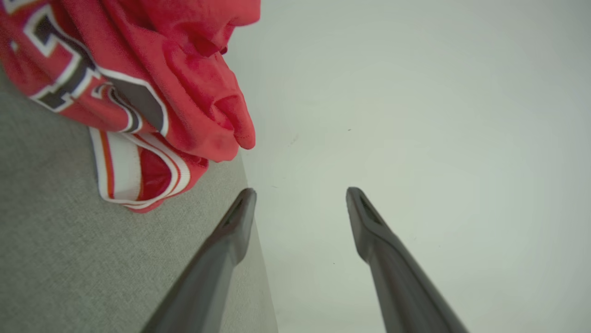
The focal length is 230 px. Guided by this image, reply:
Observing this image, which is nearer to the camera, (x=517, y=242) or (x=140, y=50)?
(x=140, y=50)

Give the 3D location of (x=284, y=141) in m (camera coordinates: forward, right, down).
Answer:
(0.646, -0.025, -0.055)

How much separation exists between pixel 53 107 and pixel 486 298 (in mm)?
1380

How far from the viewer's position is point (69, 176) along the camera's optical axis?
107mm

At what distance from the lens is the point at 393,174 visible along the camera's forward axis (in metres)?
0.680

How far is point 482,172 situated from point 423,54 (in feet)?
1.346

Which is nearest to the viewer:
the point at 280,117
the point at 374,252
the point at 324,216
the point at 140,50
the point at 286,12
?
the point at 374,252

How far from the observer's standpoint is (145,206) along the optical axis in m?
0.140

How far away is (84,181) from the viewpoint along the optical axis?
11.4cm

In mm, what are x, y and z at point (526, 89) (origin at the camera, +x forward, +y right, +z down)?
(549, 594, -183)

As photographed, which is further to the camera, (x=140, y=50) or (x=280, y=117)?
(x=280, y=117)

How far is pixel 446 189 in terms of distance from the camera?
2.291ft

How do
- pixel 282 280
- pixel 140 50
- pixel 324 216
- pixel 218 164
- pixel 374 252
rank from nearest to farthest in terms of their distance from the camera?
pixel 374 252, pixel 140 50, pixel 218 164, pixel 324 216, pixel 282 280

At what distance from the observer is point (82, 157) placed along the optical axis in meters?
0.114

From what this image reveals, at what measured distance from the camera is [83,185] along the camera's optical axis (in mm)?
113

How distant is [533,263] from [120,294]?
1.285 meters

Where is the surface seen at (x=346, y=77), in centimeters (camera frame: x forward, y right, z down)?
(55.9, 13.2, -20.5)

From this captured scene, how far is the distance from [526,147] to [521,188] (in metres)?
0.150

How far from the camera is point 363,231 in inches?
3.14

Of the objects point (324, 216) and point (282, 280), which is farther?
point (282, 280)

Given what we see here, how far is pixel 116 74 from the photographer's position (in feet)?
0.304

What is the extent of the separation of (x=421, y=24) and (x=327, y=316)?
113.0 centimetres

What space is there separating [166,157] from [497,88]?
2.450ft
